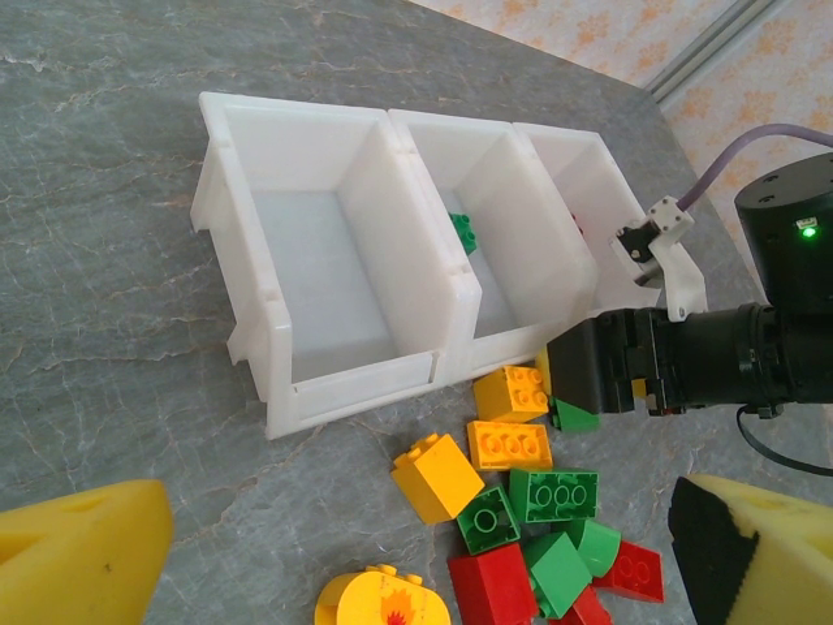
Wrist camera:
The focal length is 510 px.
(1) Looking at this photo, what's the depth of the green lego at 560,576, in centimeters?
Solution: 30.2
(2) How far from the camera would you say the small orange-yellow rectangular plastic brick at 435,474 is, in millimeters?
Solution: 292
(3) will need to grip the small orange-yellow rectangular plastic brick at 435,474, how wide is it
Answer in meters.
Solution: 0.042
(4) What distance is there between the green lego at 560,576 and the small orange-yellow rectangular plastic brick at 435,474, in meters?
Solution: 0.099
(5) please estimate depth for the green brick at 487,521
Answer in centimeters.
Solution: 31.4
